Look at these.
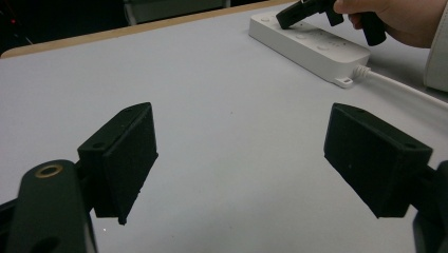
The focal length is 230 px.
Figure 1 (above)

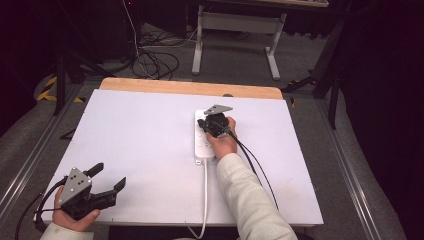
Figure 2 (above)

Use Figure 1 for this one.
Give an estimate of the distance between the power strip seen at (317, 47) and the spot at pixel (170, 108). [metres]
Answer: roughly 0.216 m
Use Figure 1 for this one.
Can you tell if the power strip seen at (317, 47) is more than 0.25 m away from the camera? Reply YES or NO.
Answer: YES
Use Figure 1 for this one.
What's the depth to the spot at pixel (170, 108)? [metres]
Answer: roughly 0.276 m
